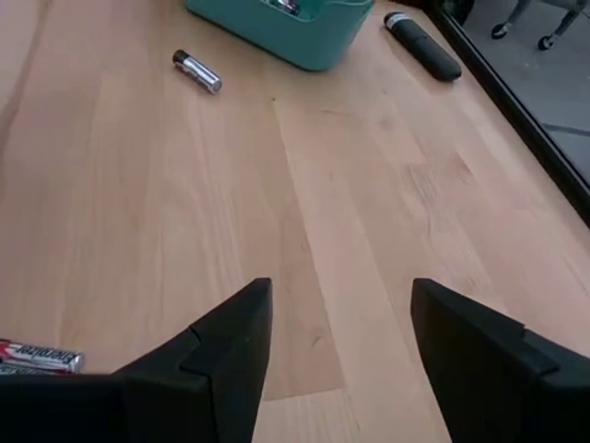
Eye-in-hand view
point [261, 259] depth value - 25.3 cm
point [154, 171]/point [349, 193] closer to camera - Point [154, 171]
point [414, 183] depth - 34.5 cm
